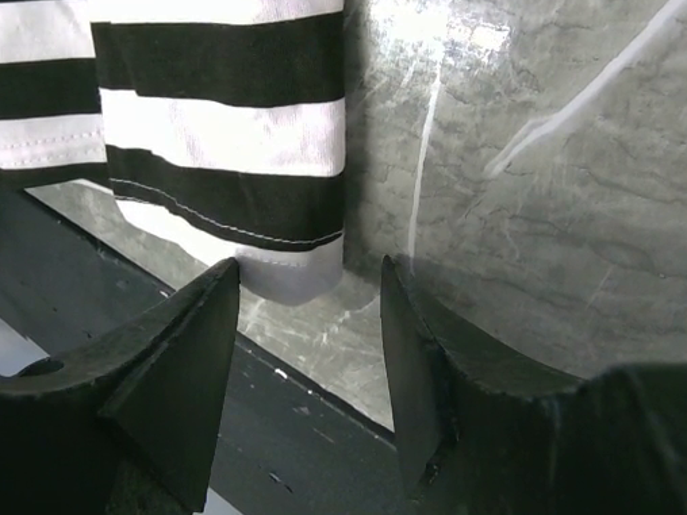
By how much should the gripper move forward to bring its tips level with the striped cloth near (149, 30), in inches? 1.7 inches.
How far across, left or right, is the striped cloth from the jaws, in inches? Left: 1.7 inches.
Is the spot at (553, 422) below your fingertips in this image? Yes.
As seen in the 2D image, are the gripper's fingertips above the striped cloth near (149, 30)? No.
